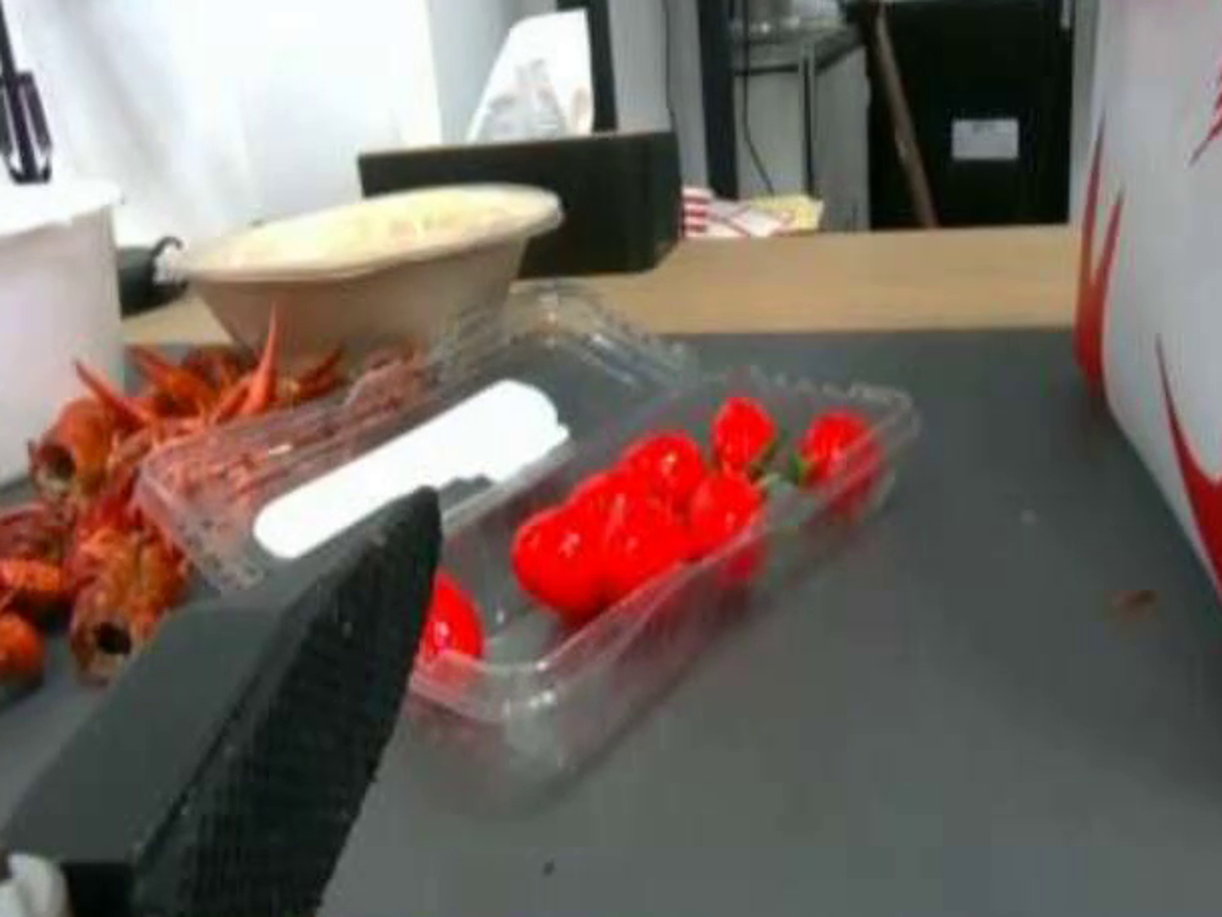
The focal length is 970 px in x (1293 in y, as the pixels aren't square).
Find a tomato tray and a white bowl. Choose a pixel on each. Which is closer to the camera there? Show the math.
Tomato tray: pixel (520, 715), depth: about 25.3 cm
White bowl: pixel (372, 273), depth: about 47.0 cm
Compare the depths: 25.3 < 47.0
Closer to the camera: tomato tray
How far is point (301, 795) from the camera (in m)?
0.09
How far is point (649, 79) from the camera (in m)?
1.17
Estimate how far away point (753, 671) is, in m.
0.29
